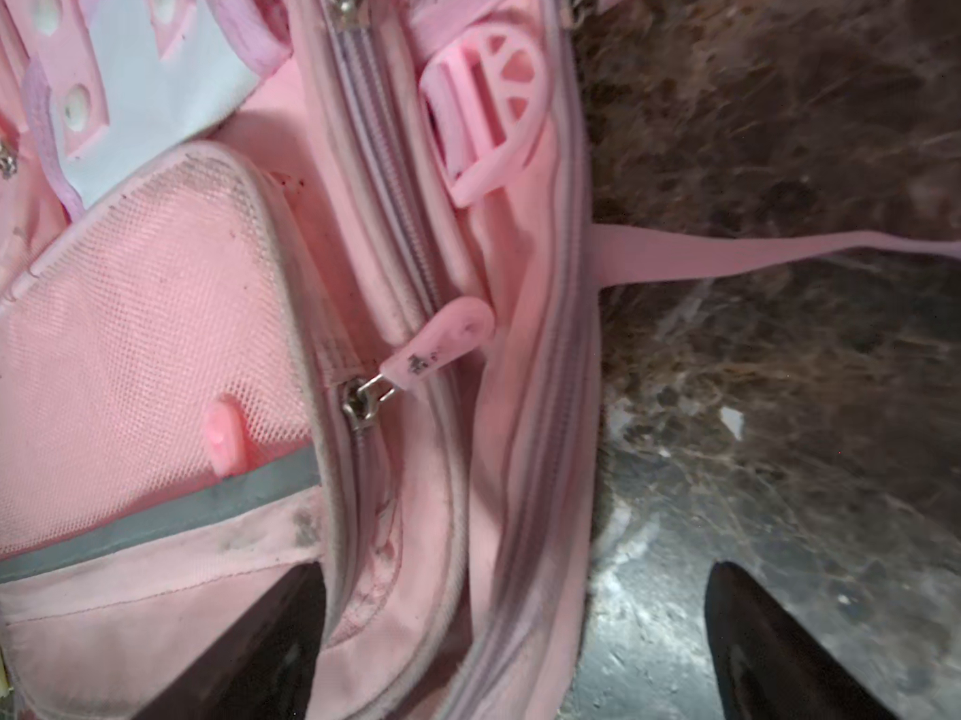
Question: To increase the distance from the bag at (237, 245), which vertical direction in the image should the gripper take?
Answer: Down.

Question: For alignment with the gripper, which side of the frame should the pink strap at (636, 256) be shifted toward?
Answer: Left.

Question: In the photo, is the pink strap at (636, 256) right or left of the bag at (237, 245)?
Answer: Right.

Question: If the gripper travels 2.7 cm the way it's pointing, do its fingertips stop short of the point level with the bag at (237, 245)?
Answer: Yes.

